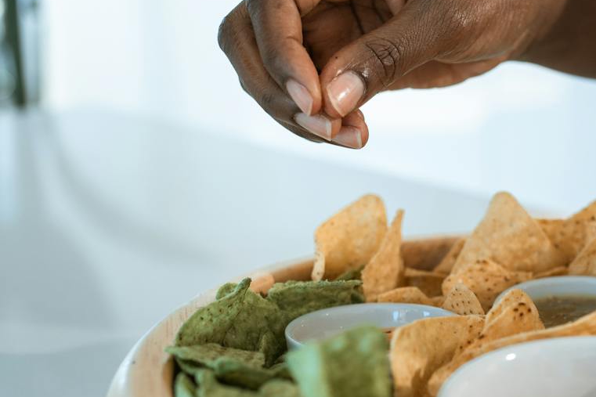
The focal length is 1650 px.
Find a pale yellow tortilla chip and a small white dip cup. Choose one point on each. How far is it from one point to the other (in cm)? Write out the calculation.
Pale yellow tortilla chip: at (538, 333), depth ≈ 52.1 cm
Small white dip cup: at (355, 319), depth ≈ 59.9 cm
Gap in the image plane ≈ 6.0 cm
Depth gap = 59.9 - 52.1 = 7.8 cm
Straight-line distance = sqrt(gap in the image plane^2 + depth gap^2) = sqrt(6.0^2 + 7.8^2) = 9.8 cm
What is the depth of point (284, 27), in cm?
60.1
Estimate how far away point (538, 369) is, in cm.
51.4
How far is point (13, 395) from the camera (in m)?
0.627
